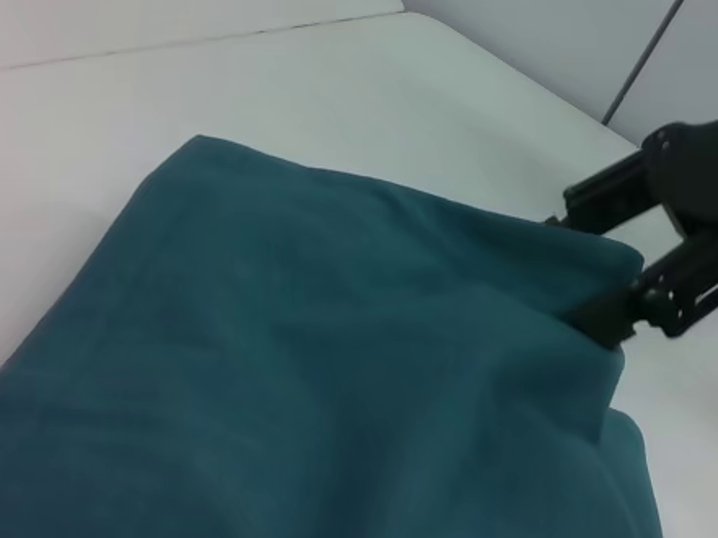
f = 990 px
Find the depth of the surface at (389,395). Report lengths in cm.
It's 35.7 cm away.
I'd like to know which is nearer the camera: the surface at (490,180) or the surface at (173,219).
Should be the surface at (173,219).
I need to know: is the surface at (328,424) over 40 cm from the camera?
Nope.
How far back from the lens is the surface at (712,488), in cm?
That's 41.3 cm.
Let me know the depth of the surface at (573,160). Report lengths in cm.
I'd say 65.3 cm.
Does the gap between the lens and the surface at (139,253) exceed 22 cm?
Yep.
